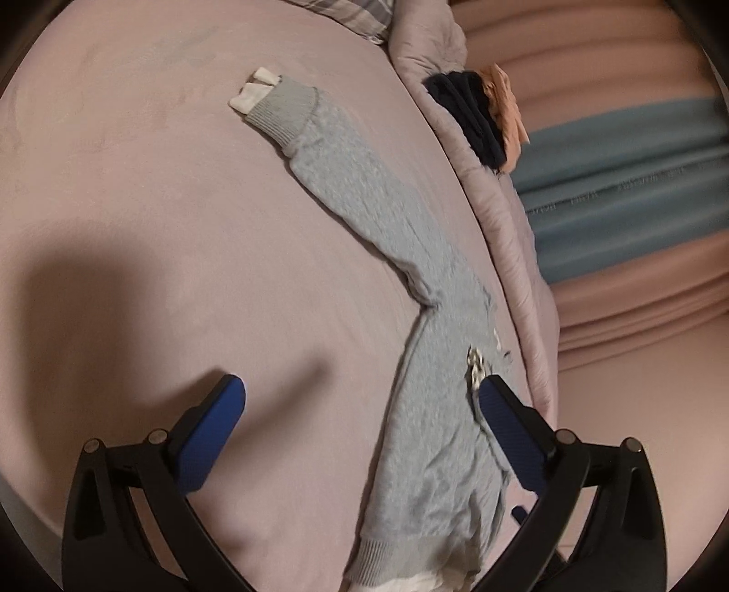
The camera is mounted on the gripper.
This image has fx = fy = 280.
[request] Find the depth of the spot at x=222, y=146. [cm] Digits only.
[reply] 12.8
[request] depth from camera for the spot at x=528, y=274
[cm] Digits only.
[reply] 66.3
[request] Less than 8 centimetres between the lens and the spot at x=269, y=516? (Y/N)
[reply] N.
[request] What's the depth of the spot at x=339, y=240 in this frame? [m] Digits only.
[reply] 0.195
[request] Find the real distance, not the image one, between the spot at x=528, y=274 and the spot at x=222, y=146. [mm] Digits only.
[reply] 750
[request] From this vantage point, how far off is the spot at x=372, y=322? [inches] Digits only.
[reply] 8.1
